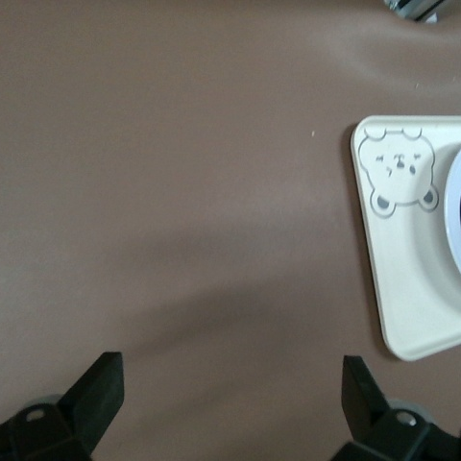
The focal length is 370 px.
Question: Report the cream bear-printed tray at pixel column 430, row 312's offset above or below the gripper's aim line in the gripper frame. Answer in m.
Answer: 0.050 down

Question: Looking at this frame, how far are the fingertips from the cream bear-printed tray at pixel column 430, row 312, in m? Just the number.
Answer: 0.336

